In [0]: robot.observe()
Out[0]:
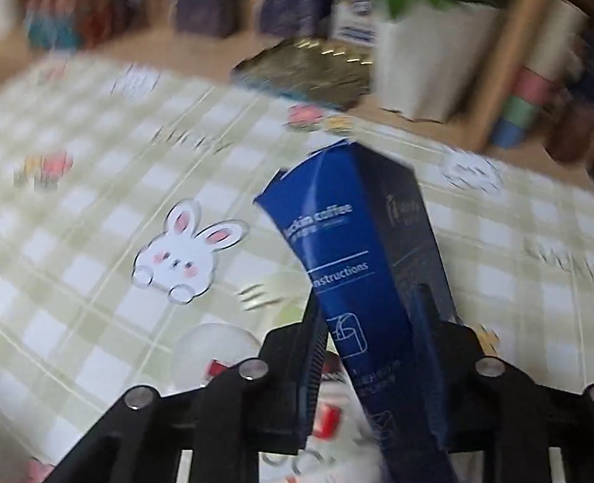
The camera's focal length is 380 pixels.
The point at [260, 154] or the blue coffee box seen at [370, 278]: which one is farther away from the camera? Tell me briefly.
Looks like the point at [260, 154].
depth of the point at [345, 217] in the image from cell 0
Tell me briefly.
Looks like 10.6 cm.
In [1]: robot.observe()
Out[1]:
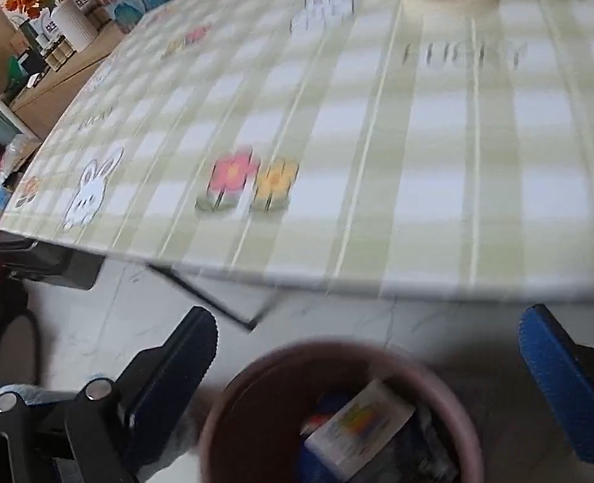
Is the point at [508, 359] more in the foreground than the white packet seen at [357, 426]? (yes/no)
no
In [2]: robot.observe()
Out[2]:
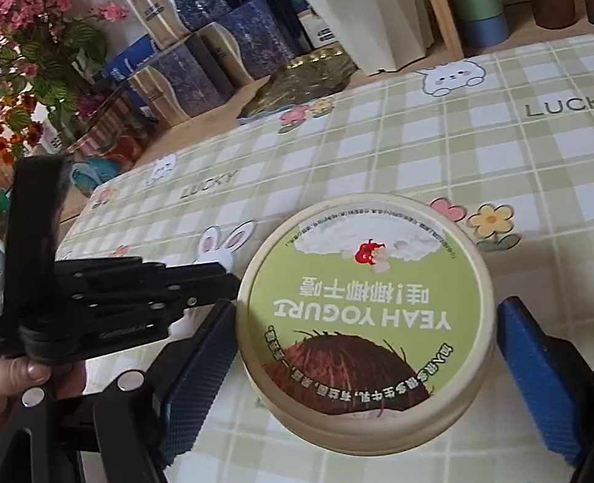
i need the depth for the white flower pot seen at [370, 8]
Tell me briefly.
40.9 cm.
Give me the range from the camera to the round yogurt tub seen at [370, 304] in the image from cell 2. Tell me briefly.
That's 11.2 cm.
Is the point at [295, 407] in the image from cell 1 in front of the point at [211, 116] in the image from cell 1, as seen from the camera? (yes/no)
no
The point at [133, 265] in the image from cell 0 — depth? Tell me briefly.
It's roughly 29.1 cm from the lens.
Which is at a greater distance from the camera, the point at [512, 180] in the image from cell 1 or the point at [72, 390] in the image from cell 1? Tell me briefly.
The point at [72, 390] in the image from cell 1 is further.
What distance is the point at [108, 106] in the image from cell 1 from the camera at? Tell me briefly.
It's 46.1 cm away.
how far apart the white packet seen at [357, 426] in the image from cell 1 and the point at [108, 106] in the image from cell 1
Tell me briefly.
About 51.4 cm.
